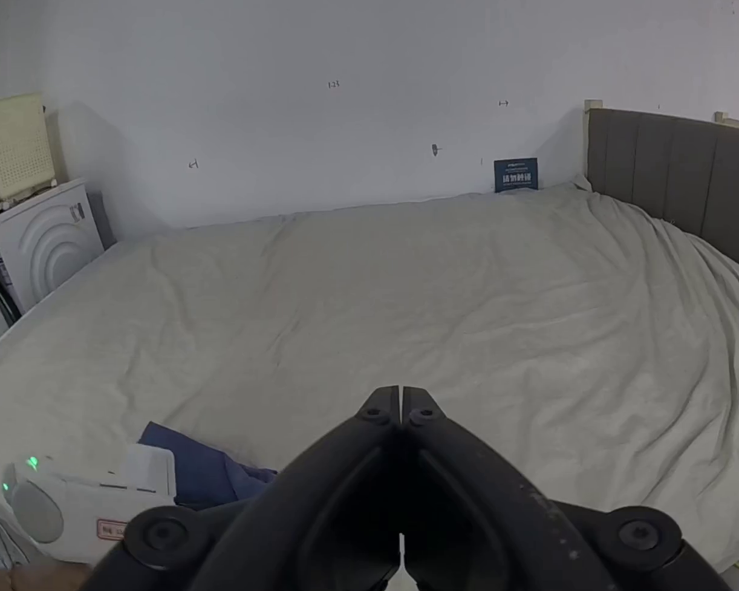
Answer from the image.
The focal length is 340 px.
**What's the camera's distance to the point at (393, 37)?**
95.2 centimetres.

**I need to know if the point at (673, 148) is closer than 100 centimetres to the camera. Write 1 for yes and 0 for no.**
1

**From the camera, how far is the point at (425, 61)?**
98.6 centimetres.

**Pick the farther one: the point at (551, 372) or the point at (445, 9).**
The point at (445, 9).

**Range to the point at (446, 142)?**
112.9 centimetres.

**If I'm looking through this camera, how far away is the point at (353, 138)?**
115.2 centimetres.

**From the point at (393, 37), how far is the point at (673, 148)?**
95.4 centimetres.

